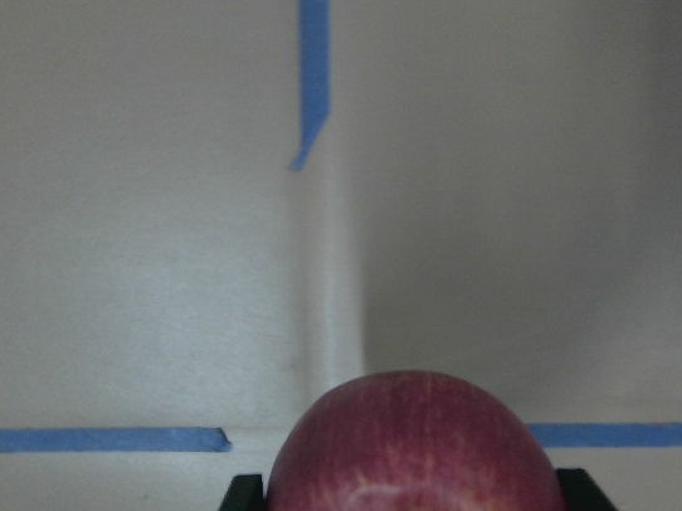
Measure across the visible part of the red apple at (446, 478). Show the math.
Actual size ≈ 6.9 cm
Edges: (271, 478), (555, 478)
Size in pixels = 555 - 271 = 284 px
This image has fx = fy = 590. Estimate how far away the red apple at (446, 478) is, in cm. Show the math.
Depth = focal length · actual size / size in pixels = 590 · 6.9 / 284 = 14.3 cm
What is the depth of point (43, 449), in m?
0.23
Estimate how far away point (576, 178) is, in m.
0.20
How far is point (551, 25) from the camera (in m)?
0.19
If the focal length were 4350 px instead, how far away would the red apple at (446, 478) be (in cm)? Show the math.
Depth = focal length · actual size / size in pixels = 4350 · 6.9 / 284 = 105.7 cm
